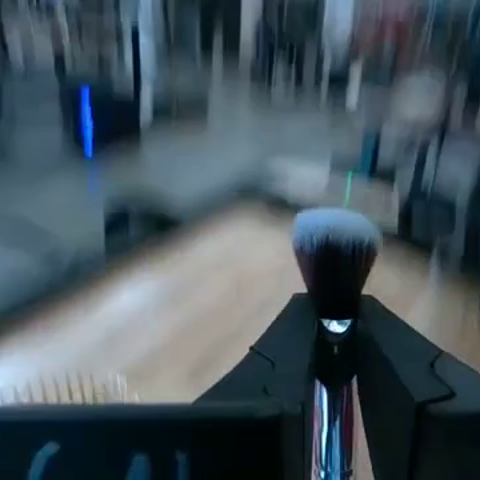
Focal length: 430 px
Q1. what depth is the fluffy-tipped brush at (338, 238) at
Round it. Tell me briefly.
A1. The camera is 9 centimetres from the fluffy-tipped brush at (338, 238).

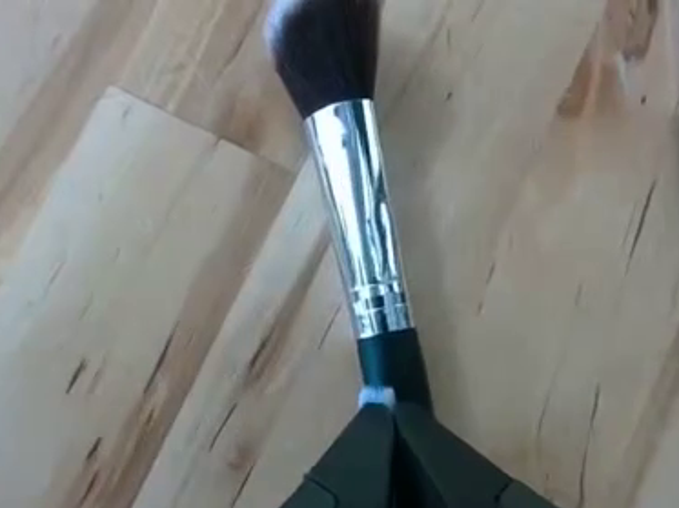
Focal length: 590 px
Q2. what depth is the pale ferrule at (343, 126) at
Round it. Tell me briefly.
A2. The camera is 11 centimetres from the pale ferrule at (343, 126).

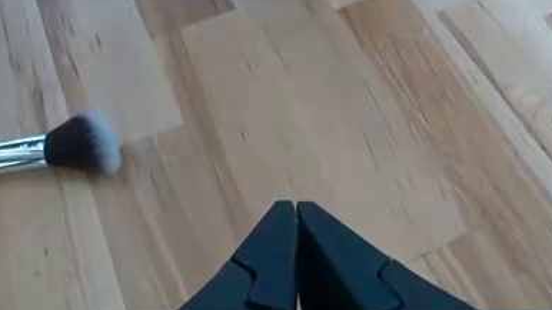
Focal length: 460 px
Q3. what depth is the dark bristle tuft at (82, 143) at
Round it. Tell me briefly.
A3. The camera is 18 centimetres from the dark bristle tuft at (82, 143).

